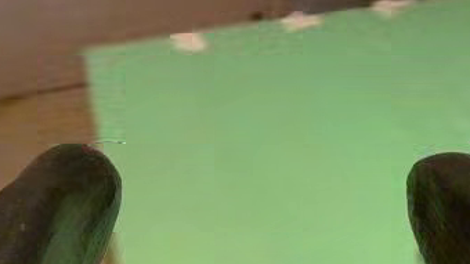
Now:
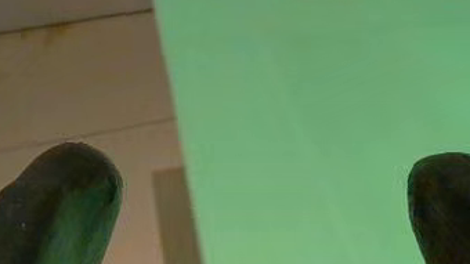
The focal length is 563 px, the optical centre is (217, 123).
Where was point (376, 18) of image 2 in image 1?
[270, 71]
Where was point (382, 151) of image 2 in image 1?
[267, 171]
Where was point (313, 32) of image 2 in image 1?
[217, 84]
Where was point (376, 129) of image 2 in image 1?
[263, 155]
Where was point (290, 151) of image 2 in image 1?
[193, 175]
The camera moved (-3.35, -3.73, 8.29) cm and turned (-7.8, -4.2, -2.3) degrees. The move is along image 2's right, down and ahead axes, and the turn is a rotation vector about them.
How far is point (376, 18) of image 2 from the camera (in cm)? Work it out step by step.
In image 1: (270, 71)
Lens distortion: small
With the camera's turn undone = (270, 71) rotated by (7.8, 4.2, 2.3) degrees = (317, -6)
Disparity in x = 317 − 376 = -59 px
Pixels from centre = 317 − 217 = 100 px
Depth = (focal length × move right − pixels from centre × move ahead) ÷ disparity = (563 × (-3.35) − 100 × 8.29) ÷ (-59) = (-1886.05 − 829) ÷ (-59) = -2715.05 ÷ (-59) = 46.0 cm
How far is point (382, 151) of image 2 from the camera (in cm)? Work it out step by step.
In image 1: (267, 171)
Lens distortion: small
With the camera's turn undone = (267, 171) rotated by (7.8, 4.2, 2.3) degrees = (308, 97)
Disparity in x = 308 − 382 = -74 px
Pixels from centre = 308 − 217 = 91 px
Depth = (focal length × move right − pixels from centre × move ahead) ÷ disparity = (563 × (-3.35) − 91 × 8.29) ÷ (-74) = (-1886.05 − 754.39) ÷ (-74) = -2640.44 ÷ (-74) = 35.7 cm
